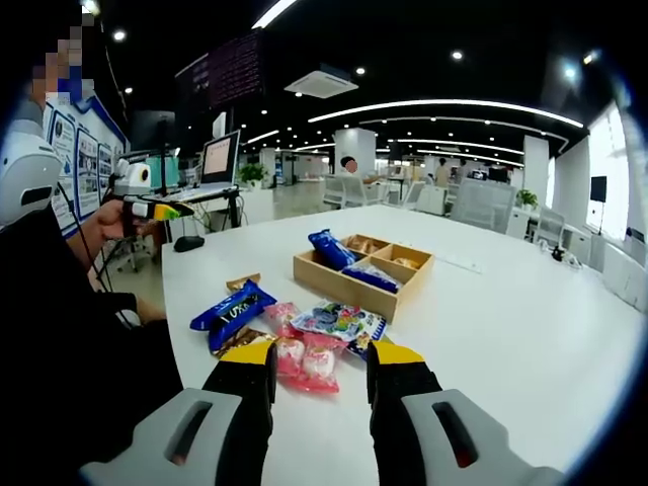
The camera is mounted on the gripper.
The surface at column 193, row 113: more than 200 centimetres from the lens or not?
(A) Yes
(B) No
(B)
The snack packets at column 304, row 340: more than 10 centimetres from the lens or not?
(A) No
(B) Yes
(B)
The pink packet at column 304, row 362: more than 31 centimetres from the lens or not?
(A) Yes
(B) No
(B)
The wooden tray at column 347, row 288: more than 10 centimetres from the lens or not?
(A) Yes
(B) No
(A)
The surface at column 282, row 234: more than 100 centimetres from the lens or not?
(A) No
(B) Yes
(A)
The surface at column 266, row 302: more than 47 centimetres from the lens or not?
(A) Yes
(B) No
(B)
